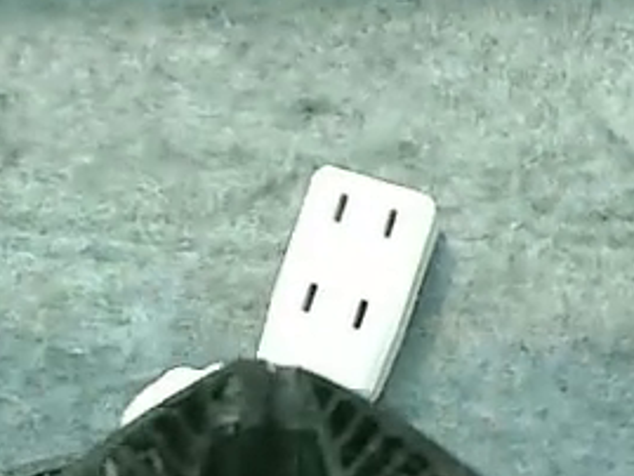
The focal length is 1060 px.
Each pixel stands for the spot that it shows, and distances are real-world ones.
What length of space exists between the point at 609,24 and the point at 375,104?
6.4cm

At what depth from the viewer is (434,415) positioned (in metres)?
0.253

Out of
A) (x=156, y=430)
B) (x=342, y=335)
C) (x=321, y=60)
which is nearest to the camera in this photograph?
(x=156, y=430)

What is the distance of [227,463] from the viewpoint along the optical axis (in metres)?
0.107

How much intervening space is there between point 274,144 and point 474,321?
0.217ft

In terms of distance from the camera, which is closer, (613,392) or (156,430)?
(156,430)

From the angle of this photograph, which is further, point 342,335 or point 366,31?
point 366,31

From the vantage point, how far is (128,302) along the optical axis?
0.262 metres

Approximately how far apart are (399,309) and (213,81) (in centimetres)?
7.9

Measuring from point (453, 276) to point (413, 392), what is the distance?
30mm

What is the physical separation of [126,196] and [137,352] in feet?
0.127

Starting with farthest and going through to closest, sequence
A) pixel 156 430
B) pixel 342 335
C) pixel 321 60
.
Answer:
pixel 321 60, pixel 342 335, pixel 156 430

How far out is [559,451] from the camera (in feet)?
0.822

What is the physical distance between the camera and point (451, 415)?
25.3 cm

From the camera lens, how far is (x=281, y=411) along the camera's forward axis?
109 millimetres

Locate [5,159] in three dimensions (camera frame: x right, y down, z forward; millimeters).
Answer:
(-78, -20, 269)

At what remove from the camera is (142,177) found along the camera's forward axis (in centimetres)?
26.7

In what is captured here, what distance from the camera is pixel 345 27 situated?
0.889ft

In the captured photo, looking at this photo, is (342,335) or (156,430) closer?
(156,430)

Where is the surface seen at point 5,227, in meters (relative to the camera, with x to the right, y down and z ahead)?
(-0.077, -0.003, 0.266)

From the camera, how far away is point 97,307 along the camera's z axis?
0.859ft

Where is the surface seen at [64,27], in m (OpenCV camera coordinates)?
(-0.065, -0.054, 0.275)

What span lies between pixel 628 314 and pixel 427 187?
0.057m
